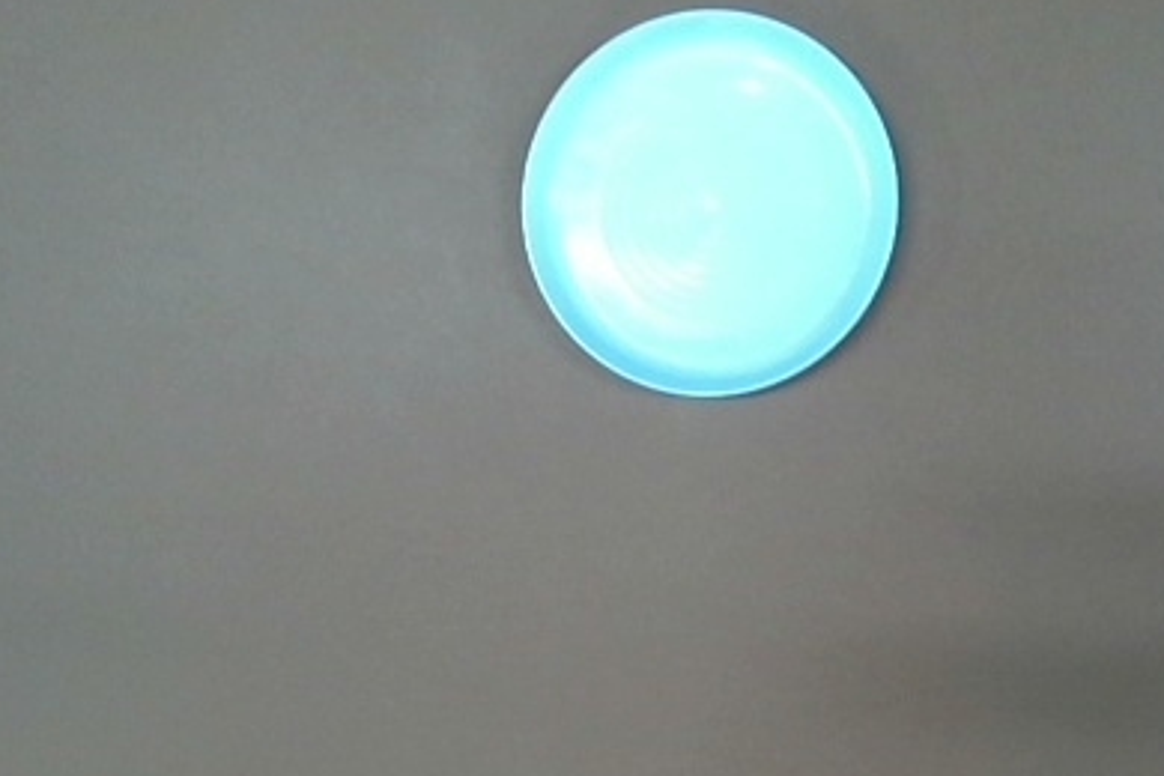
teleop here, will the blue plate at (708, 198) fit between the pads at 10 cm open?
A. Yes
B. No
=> B
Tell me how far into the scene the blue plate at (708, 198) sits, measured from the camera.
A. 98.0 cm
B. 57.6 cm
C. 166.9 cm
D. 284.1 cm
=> B
